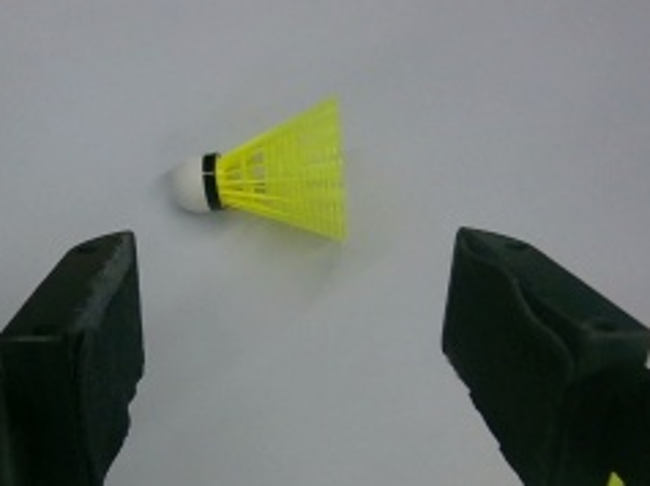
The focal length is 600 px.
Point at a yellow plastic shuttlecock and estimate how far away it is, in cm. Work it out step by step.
Pixel: (271, 181)
Opposite edges: (173, 178), (339, 169)
Apparent size = √((339 − 173)² + (178 − 169)²) = 166 px
Real size ≈ 7.7 cm
Depth = focal length × real size / apparent size = 600 × 7.7 / 166 = 27.8 cm
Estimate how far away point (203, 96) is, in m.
0.313
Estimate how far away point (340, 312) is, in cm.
28.4
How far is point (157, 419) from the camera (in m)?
0.255
